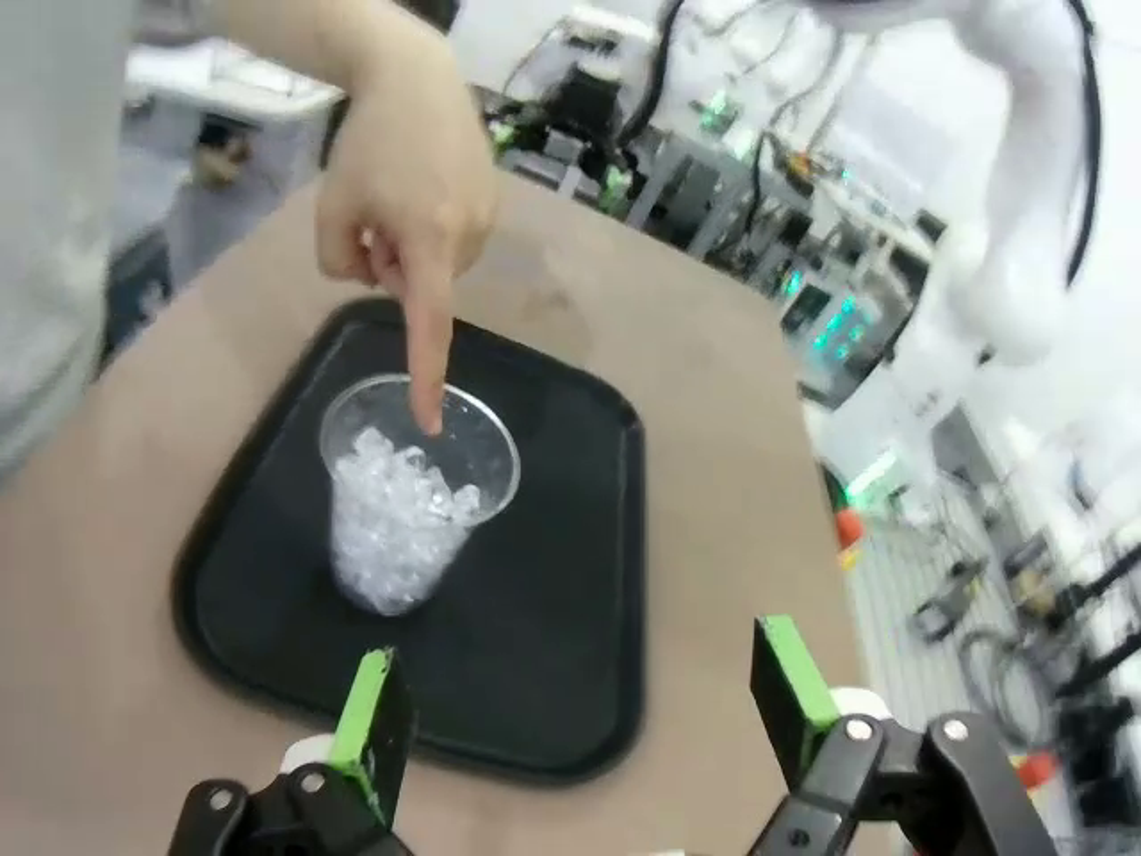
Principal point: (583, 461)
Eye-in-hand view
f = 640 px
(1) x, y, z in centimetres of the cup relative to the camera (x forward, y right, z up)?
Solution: (31.8, -8.3, -0.4)
